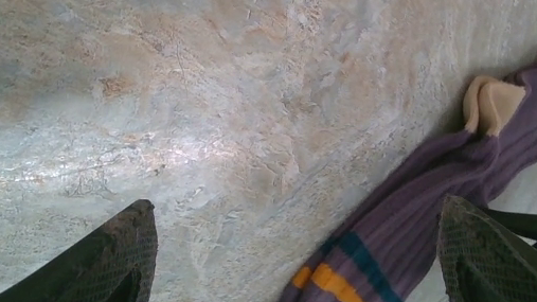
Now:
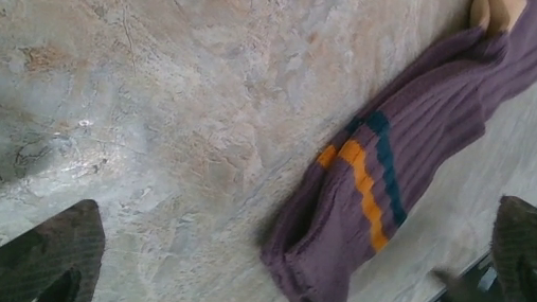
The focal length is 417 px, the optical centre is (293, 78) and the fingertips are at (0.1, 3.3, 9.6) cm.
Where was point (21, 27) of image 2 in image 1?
[100, 63]
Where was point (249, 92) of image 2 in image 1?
[286, 108]
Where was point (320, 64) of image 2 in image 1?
[353, 80]
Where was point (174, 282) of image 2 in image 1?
[221, 269]
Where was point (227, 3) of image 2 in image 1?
[264, 33]
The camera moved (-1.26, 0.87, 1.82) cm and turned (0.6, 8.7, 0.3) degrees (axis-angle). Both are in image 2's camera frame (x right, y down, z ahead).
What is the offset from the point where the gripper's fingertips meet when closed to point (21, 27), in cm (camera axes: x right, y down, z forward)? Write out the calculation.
Match in image 1: (100, 63)
Lens distortion: small
With the camera's turn undone = (100, 63) rotated by (-0.6, -8.7, -0.3) degrees = (17, 68)
Disparity in y = 68 − 27 = 41 px
Pixels from centre = 68 − 78 = -10 px
Depth = (focal length × move down − pixels from centre × move ahead) / disparity = (417 × 0.87 − (-10) × 1.82) / 41 = (362.79 − (-18.2)) / 41 = 380.99 / 41 = 9.3 cm
Right of the camera = (x − centre x) × depth / focal length = (21 − 293) × 9.3 / 417 = -6.1 cm
Down from the camera = (y − centre y) × depth / focal length = (27 − 78) × 9.3 / 417 = -1.1 cm
From the fingertips = (right, down, depth) − fingertips = (-6.1, -1.1, 9.3) − (0.1, 3.3, 9.6) = (-6.2, -4.4, -0.3) cm
If I closed now, would that point be between the fingertips? no
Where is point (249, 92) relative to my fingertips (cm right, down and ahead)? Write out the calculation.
Match in image 1: (286, 108)
Lens distortion: small
With the camera's turn undone = (286, 108) rotated by (-0.6, -8.7, -0.3) degrees = (222, 113)
Disparity in x = 222 − 249 = -27 px
Pixels from centre = 222 − 293 = -71 px
Depth = (focal length × move right − pixels from centre × move ahead) / disparity = (417 × (-1.26) − (-71) × 1.82) / (-27) = (-525.42 − (-129.22)) / (-27) = -396.2 / (-27) = 14.7 cm
Right of the camera = (x − centre x) × depth / focal length = (249 − 293) × 14.7 / 417 = -1.6 cm
Down from the camera = (y − centre y) × depth / focal length = (92 − 78) × 14.7 / 417 = 0.5 cm
From the fingertips = (right, down, depth) − fingertips = (-1.6, 0.5, 14.7) − (0.1, 3.3, 9.6) = (-1.7, -2.8, 5.1) cm
If I closed now, would that point be between the fingertips? no
